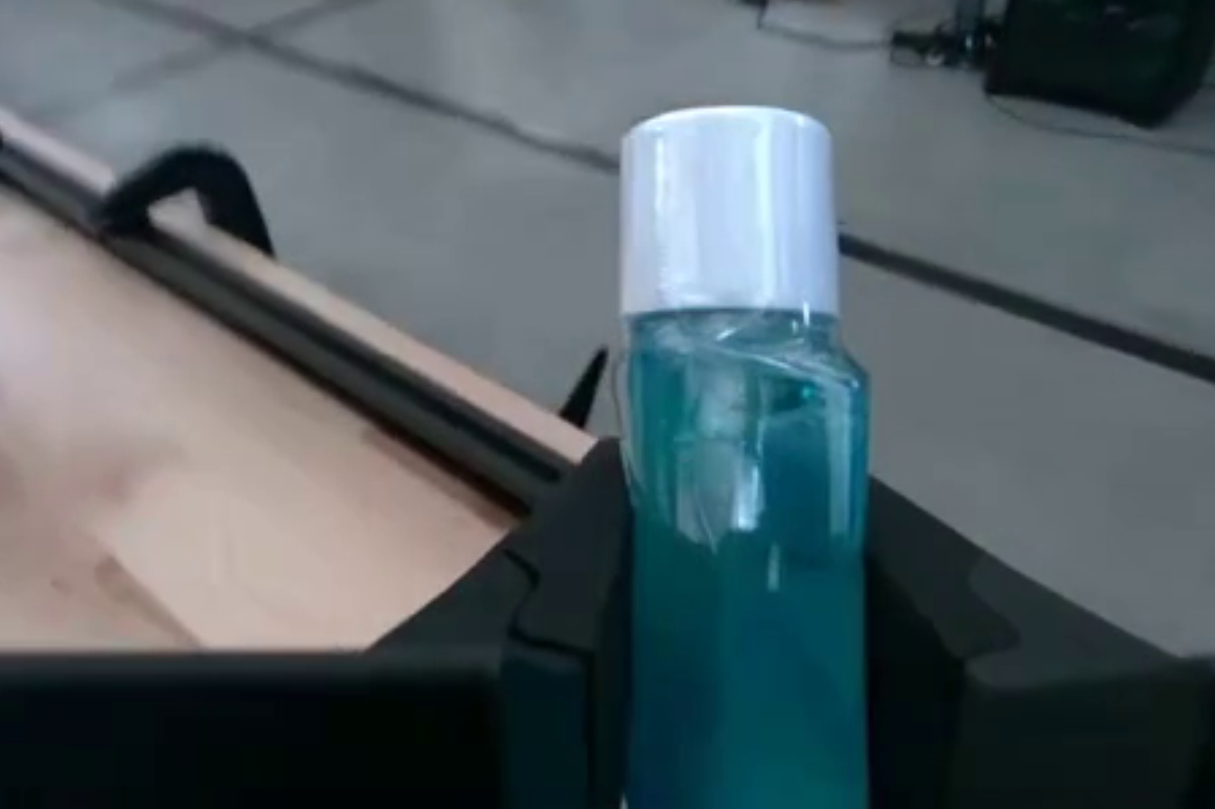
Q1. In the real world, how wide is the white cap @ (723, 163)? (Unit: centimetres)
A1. 2.4 centimetres.

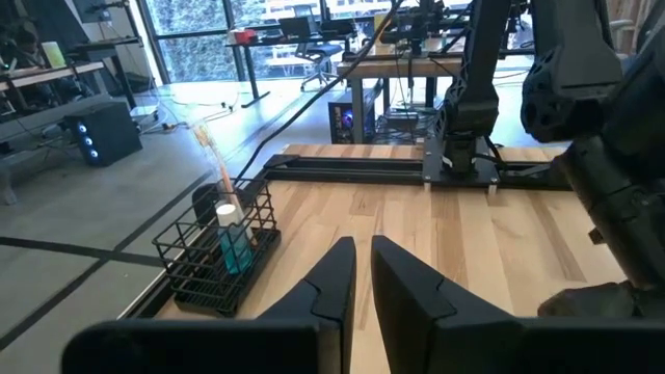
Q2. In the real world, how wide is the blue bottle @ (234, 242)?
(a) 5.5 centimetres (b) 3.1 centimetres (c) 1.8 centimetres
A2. (b) 3.1 centimetres

